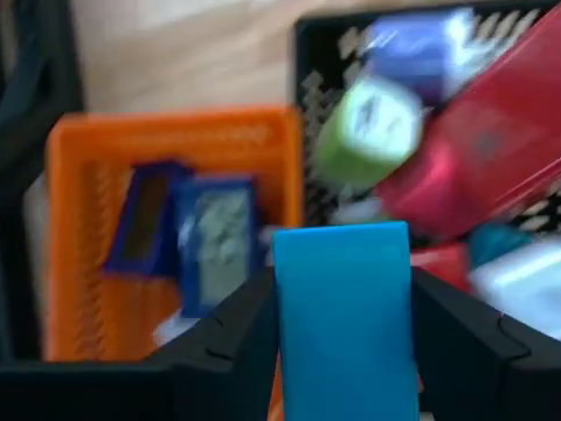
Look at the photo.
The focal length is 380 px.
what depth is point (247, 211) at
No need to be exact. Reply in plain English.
About 173 millimeters from the camera.
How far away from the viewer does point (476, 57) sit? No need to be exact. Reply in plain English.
Looks like 128 millimeters.
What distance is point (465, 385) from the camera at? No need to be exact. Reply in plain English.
Maybe 68 millimeters.
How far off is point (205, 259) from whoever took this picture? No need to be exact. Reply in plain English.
About 178 millimeters.
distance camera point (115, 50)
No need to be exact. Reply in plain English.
Around 239 millimeters.
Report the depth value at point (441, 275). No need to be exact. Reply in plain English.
I'd estimate 125 millimeters.
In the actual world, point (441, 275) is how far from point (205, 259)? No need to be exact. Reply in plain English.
About 104 millimeters.
